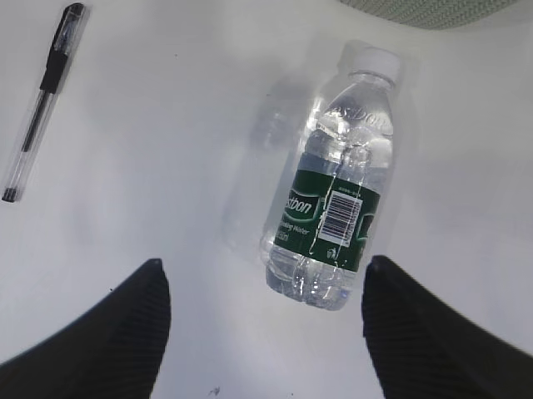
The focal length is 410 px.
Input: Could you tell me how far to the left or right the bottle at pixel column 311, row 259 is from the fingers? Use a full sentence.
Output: With respect to the gripper tips, the lateral displacement of the bottle at pixel column 311, row 259 is 1.2 inches to the right.
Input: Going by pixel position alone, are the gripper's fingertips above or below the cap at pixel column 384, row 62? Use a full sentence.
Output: The gripper's fingertips appear below the cap at pixel column 384, row 62 in the image.
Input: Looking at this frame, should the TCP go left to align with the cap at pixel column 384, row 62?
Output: Nope
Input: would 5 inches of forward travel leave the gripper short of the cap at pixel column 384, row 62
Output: Yep
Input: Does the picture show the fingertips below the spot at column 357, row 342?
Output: Nope.
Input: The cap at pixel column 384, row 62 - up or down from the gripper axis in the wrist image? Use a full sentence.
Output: In the wrist camera image, pointing straight at the cap at pixel column 384, row 62 requires the gripper to move up.
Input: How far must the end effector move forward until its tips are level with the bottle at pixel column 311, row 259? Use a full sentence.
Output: Looking down the gripper's axis, the fingertips are behind the bottle at pixel column 311, row 259 by 4.4 inches.
